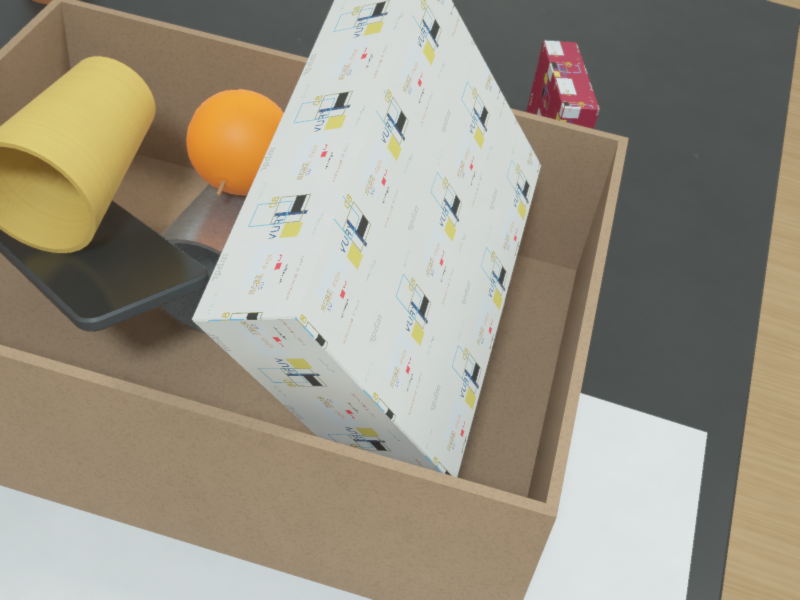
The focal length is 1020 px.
Nearer to camera: the phone at (109, 272), or the box at (379, 235)? Answer in a sentence.

The box is closer.

Say how far the point at (331, 599) is from the phone at (109, 272). Answer in inches. A rough figure will do. Tell me briefly.

Best guess: 9 inches.

In this image, which is closer: the point at (331, 599) or the point at (377, 397)? Tell me briefly.

The point at (377, 397), it seems.

The cup at (79, 144) further away than the point at (732, 42)?

nope

